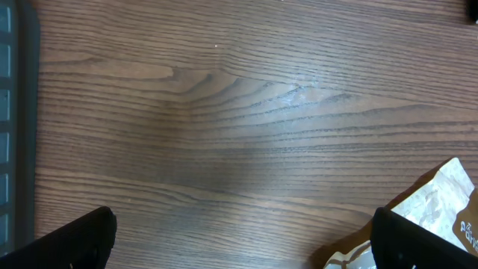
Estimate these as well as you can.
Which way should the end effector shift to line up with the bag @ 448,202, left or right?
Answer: Right.
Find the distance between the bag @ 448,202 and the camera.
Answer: 26.9 cm.
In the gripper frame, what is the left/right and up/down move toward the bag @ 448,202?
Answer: Right by 23.4 cm and down by 11.4 cm.
